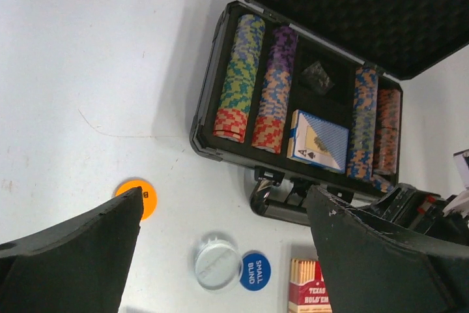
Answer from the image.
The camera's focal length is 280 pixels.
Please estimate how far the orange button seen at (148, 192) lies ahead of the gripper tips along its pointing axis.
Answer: The orange button seen at (148, 192): 0.106 m.
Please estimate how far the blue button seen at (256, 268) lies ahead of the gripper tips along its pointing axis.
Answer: The blue button seen at (256, 268): 0.047 m.
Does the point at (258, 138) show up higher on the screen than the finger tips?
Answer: Yes.
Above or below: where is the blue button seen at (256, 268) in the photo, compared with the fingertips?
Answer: In the photo, the blue button seen at (256, 268) is below the fingertips.
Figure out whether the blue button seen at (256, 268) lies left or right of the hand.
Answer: It's right for the blue button seen at (256, 268).
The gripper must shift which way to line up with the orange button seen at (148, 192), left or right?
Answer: My answer: left.
